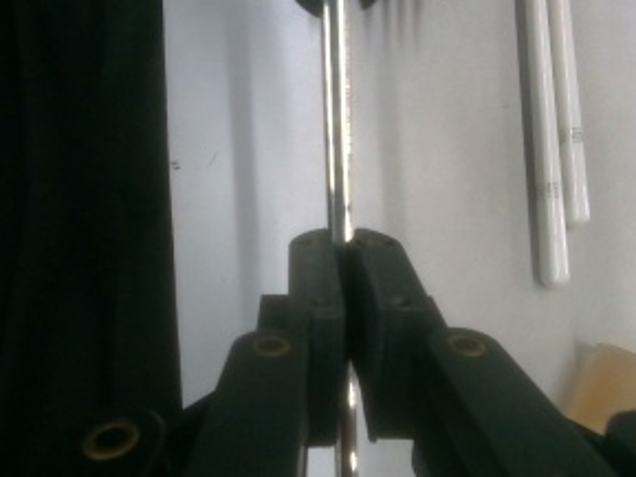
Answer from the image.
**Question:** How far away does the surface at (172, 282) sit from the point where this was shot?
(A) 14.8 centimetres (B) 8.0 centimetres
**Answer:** (A) 14.8 centimetres

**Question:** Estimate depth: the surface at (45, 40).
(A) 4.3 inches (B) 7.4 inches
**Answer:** (B) 7.4 inches

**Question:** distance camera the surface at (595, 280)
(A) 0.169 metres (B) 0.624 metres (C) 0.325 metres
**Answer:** (A) 0.169 metres

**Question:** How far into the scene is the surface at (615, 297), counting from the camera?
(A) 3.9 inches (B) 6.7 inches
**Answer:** (B) 6.7 inches

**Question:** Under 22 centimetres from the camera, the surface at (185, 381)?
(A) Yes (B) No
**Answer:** (A) Yes

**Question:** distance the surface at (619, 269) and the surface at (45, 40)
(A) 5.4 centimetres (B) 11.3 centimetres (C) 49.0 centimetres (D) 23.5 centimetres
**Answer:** (D) 23.5 centimetres

